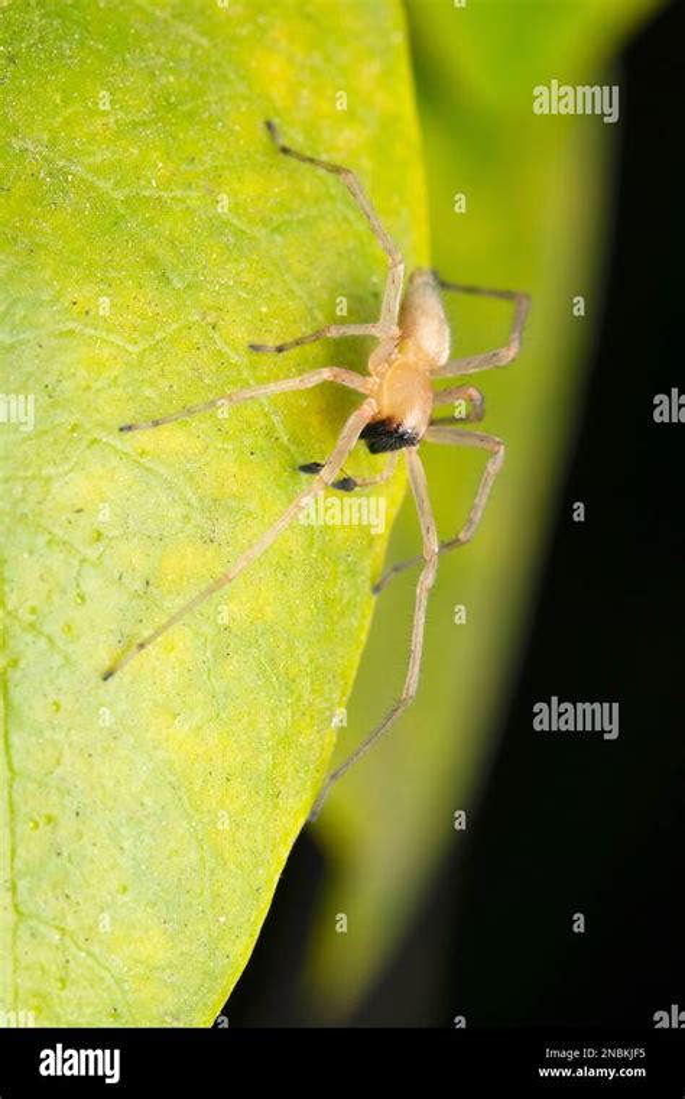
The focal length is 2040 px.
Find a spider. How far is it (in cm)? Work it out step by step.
Position in the image: (380, 422)
Edge pixels: (311, 816), (357, 180)
Size in the image = √((357 - 311)² + (816 - 180)²) = 638 px
True size ≈ 2.7 cm
Depth = focal length × true size / size in the image = 2040 × 2.7 / 638 = 8.6 cm
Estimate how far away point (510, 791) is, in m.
0.092
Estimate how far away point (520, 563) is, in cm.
9.1
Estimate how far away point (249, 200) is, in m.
0.070
